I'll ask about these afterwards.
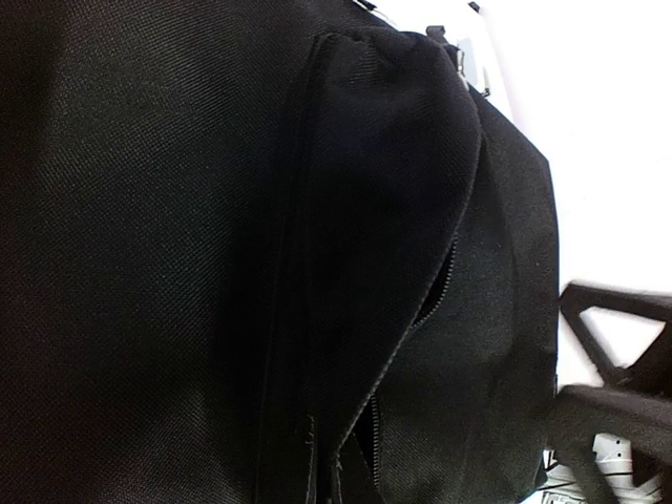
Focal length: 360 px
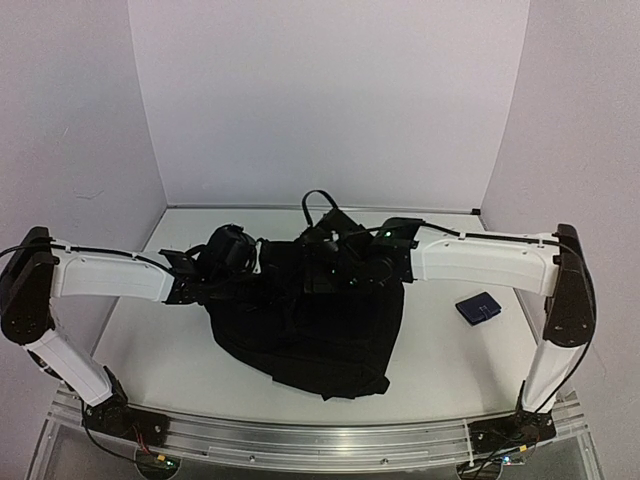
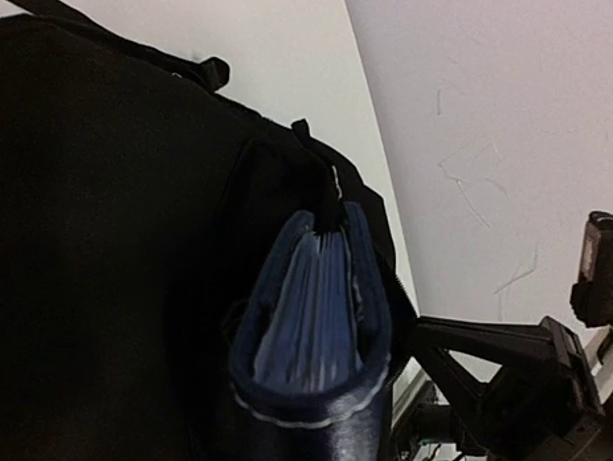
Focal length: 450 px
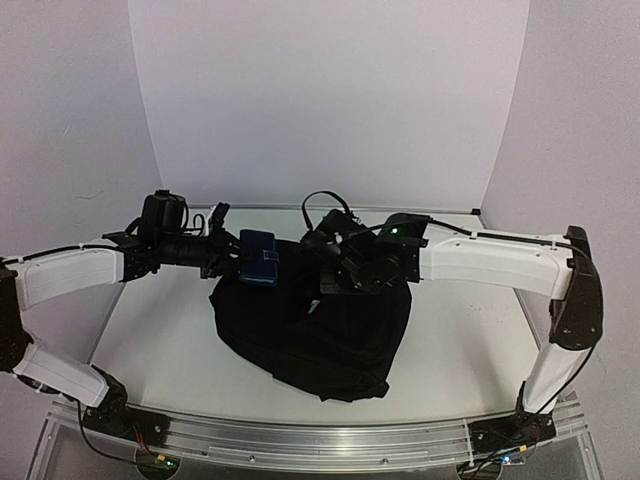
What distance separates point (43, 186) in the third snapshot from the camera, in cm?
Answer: approx. 15.4 cm
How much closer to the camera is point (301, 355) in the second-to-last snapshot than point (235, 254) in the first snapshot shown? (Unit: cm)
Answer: 5.4 cm
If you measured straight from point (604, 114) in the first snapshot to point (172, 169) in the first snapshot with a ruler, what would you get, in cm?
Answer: approx. 69.0 cm
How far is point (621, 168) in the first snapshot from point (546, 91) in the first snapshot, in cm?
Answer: approx. 20.1 cm
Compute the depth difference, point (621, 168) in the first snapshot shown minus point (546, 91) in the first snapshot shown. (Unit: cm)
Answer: approx. -8.1 cm
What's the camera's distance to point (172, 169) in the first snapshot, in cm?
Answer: approx. 9.7 cm
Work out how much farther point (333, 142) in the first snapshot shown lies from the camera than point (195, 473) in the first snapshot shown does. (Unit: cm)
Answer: approx. 3.4 cm
